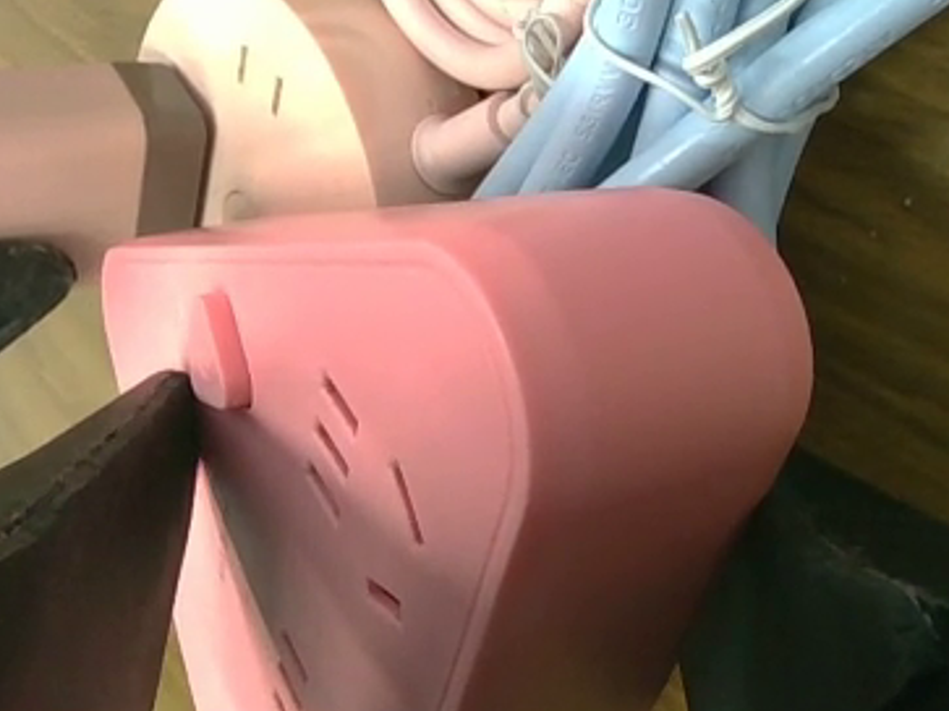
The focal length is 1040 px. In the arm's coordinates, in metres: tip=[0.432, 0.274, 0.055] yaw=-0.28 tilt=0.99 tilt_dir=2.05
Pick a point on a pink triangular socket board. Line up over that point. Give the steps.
Pink triangular socket board: pixel (516, 419)
Going straight down, the gripper lands at: (429, 389)
Gap right in the picture ≈ 0.055 m
Gap up in the picture ≈ 0.022 m (measured in the arm's xy plane; from this camera angle, the point appears below the landing spot)
Picture right, in the arm's axes = (cos(yaw), sin(yaw)) = (cos(-0.28), sin(-0.28)) = (0.961, -0.276)
Picture up, in the arm's axes = (-sin(yaw), cos(yaw)) = (0.276, 0.961)
Move = gap right × picture right + gap up × picture up = 0.055 × (0.961, -0.276) + 0.022 × (0.276, 0.961) = (0.059, 0.006) m
Goal = tip + move = (0.432, 0.274) + (0.059, 0.006) = (0.491, 0.280) m
Length of the move = √(0.059² + 0.006²) = 0.059 m
Lined up before the move (within 0.02 m)? 0.059 ≥ 0.02, so no
